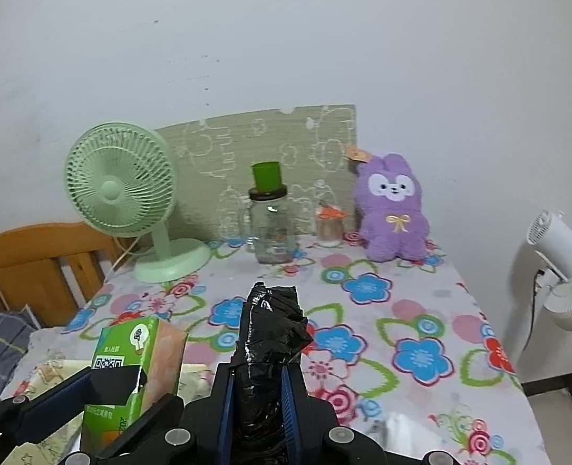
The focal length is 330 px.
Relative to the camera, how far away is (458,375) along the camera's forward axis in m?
0.321

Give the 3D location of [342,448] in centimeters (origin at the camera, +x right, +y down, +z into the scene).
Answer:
(1.5, 5.2, 6.6)

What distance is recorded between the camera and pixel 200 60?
61.2 cm

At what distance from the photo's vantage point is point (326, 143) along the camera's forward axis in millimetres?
671

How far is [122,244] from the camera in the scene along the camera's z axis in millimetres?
747

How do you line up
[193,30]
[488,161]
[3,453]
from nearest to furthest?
[3,453] < [193,30] < [488,161]

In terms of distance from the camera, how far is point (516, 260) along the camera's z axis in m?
0.723

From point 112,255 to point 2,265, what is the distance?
52.8 centimetres

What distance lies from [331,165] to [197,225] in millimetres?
339

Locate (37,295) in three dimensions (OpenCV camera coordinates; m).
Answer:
(-0.826, 0.174, 0.838)

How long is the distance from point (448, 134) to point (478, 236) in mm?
264

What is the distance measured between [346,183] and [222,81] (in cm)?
34.4

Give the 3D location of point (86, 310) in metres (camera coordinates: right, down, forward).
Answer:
(-0.389, 0.139, 0.534)

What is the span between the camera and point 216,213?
0.746m

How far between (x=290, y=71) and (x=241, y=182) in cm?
26.8

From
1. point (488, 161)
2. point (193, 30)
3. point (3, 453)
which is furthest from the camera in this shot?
point (488, 161)

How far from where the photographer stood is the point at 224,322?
46.5 centimetres

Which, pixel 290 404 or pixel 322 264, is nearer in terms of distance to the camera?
pixel 290 404

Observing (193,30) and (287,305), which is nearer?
(287,305)

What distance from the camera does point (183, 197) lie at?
735 mm

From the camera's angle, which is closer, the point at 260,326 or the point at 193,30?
the point at 260,326

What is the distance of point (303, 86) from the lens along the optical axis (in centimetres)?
62.7

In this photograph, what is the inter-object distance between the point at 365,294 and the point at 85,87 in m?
0.773
